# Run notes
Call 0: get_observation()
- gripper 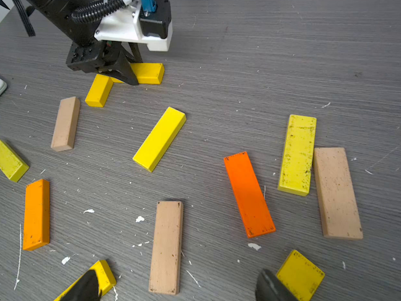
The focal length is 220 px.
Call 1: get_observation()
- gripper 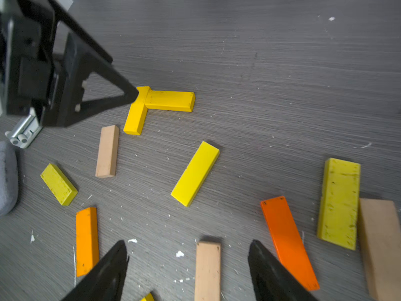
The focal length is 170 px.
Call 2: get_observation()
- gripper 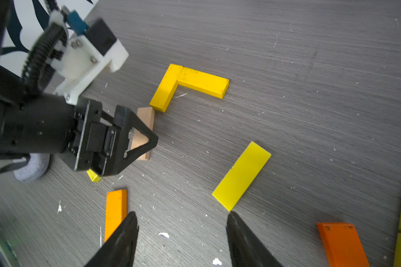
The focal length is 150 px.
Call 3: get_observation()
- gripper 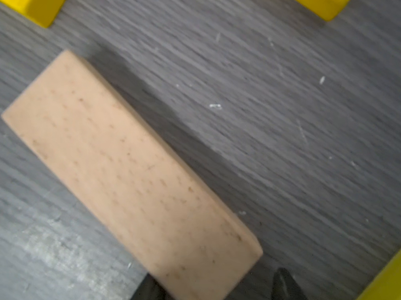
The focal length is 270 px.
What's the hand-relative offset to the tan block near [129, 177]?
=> 0.031 m left, then 0.038 m up, then 0.006 m forward
